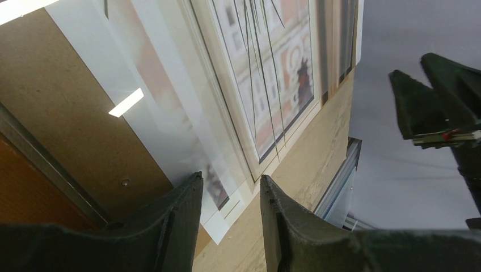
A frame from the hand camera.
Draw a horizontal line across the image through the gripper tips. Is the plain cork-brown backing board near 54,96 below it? no
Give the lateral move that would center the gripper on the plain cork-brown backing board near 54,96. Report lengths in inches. left 2.2
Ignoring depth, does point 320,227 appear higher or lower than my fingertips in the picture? lower
